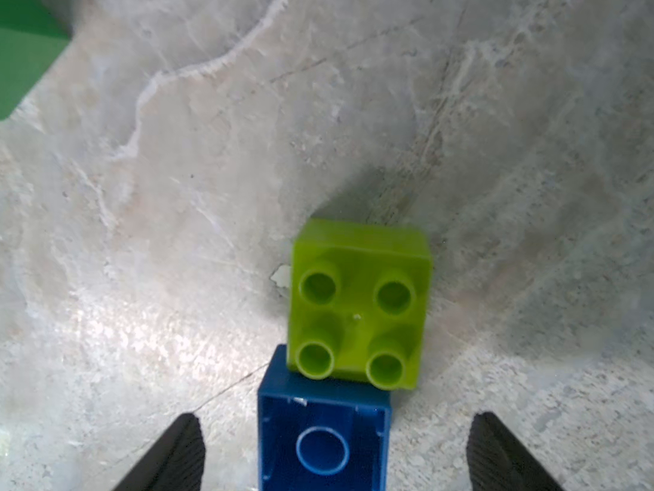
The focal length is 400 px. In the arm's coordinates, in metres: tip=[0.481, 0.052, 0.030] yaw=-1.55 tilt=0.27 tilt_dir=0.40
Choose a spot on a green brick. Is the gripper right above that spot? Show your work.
Green brick: pixel (361, 268)
Spot straight below the gripper: (331, 420)
Offset right in the image ≈ 0.007 m
Offset up in the image ≈ 0.038 m
Image right, in the arm's axes = (cos(yaw), sin(yaw)) = (cos(-1.55), sin(-1.55)) = (0.021, -1.000)
Image up, in the arm's axes = (-sin(yaw), cos(yaw)) = (1.000, 0.021)
Move = offset right · image right + offset up · image up = 0.007 · (0.021, -1.000) + 0.038 · (1.000, 0.021) = (0.038, -0.006) m
Target = tip + move = (0.481, 0.052) + (0.038, -0.006) = (0.519, 0.046) m
Length of the move = √(0.038² + (-0.006)²) = 0.038 m
Lined up (within 0.02 m)? 0.038 ≥ 0.02, so no
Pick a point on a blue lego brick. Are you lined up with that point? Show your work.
Blue lego brick: pixel (325, 421)
Spot straight below the gripper: (331, 420)
Offset right in the image ≈ -0.002 m
Offset up in the image ≈ -0.001 m
Image right, in the arm's axes = (cos(yaw), sin(yaw)) = (cos(-1.55), sin(-1.55)) = (0.021, -1.000)
Image up, in the arm's axes = (-sin(yaw), cos(yaw)) = (1.000, 0.021)
Move = offset right · image right + offset up · image up = -0.002 · (0.021, -1.000) + (-0.001) · (1.000, 0.021) = (-0.001, 0.002) m
Target = tip + move = (0.481, 0.052) + (-0.001, 0.002) = (0.480, 0.054) m
Length of the move = √((-0.001)² + 0.002²) = 0.002 m
Lined up (within 0.02 m)? 0.002 < 0.02, so yes
